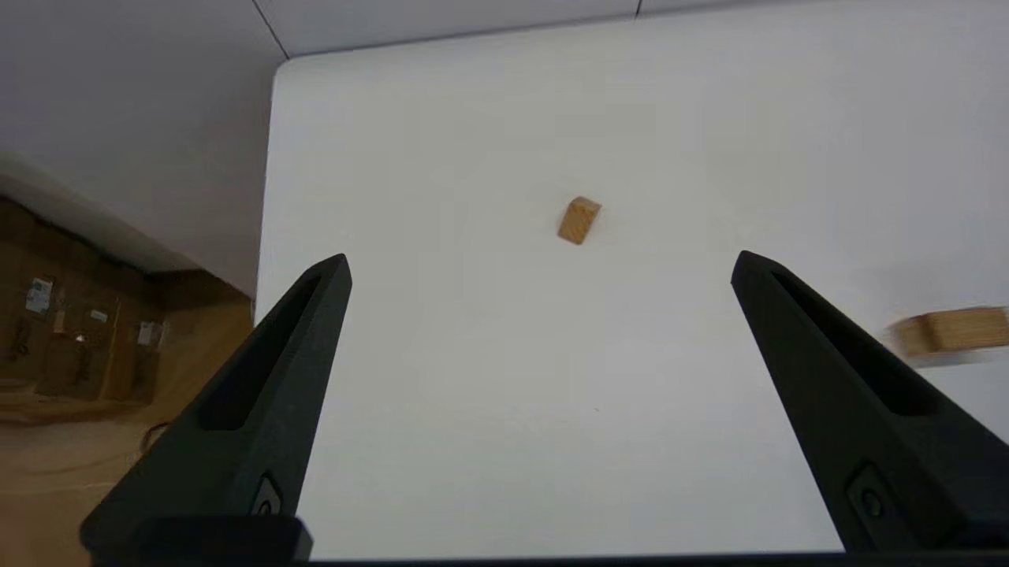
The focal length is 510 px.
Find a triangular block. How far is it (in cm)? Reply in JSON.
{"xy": [578, 220], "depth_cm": 47.5}
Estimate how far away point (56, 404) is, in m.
1.016
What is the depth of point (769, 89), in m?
0.534
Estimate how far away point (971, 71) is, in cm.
53.3
